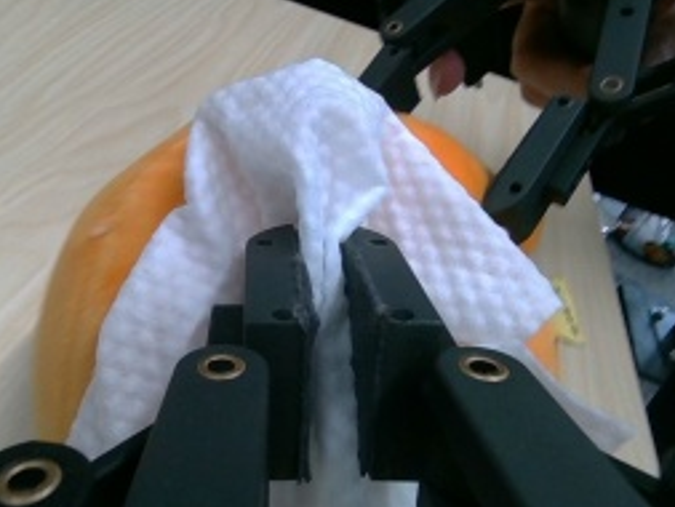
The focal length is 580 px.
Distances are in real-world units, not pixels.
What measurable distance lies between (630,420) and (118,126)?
250mm

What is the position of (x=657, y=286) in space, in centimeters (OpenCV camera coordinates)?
(79.5, 8.2, 156.6)

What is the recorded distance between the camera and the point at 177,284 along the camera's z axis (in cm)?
9.4

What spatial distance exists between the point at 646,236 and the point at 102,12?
1631 mm

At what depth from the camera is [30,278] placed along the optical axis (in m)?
0.19

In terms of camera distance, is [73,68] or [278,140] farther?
[73,68]

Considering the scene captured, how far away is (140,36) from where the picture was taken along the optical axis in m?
0.34

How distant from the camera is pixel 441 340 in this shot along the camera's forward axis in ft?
0.25

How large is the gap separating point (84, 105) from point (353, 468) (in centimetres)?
24.9

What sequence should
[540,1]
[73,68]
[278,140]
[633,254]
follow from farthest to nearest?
1. [633,254]
2. [73,68]
3. [540,1]
4. [278,140]

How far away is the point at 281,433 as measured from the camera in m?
0.08

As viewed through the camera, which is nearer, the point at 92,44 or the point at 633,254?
the point at 92,44

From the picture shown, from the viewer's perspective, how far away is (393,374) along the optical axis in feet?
0.25

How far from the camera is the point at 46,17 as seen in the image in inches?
12.70

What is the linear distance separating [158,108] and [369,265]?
235 mm

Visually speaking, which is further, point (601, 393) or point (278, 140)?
point (601, 393)

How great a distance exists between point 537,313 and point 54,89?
261 millimetres

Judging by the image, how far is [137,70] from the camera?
1.017 feet

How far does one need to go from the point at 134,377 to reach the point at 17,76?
0.25 meters

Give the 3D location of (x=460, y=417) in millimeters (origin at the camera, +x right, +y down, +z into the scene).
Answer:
(12, 17, 63)

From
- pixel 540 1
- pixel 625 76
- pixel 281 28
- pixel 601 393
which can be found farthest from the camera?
pixel 281 28

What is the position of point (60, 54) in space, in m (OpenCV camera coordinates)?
(-0.153, -0.110, 0.297)

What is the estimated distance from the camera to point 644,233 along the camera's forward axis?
1.67 m
